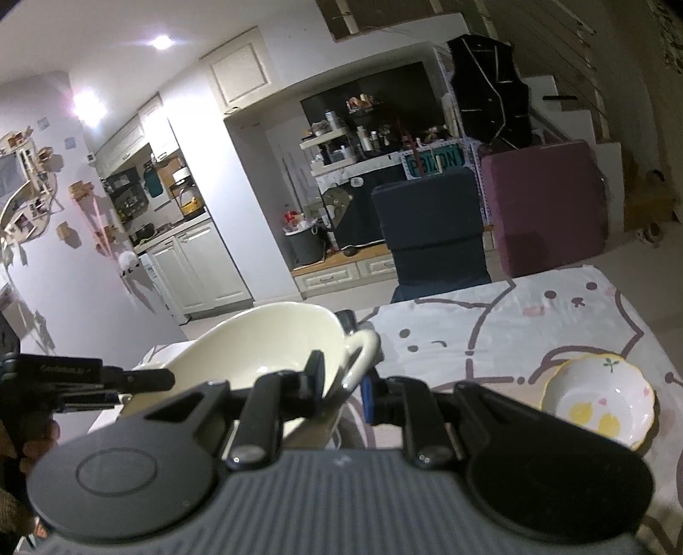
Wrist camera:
Check: the point at <603, 255> nearer than 100 centimetres to camera?
1. Yes 2. No
2
Give me the depth of the point at <477, 361>.
1. 9 centimetres 2. 43 centimetres 3. 4 centimetres 4. 20 centimetres
2
Tell me the distance from the camera to the point at <535, 523>.
1. 1 centimetre 2. 2 centimetres 3. 3 centimetres
3
What distance separates the point at <207, 302> from the camera?
1. 58 centimetres 2. 27 centimetres 3. 267 centimetres 4. 124 centimetres
3
